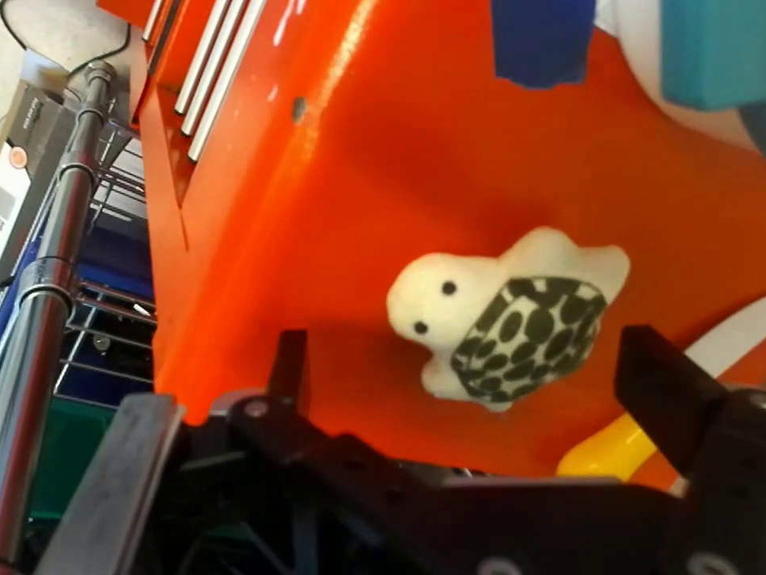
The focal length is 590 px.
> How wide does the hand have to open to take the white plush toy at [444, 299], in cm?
roughly 6.6 cm
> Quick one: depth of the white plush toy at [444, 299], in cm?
roughly 17.1 cm
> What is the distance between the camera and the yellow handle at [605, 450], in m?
roughly 0.233 m
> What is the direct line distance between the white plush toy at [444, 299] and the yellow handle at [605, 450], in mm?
roughly 113 mm
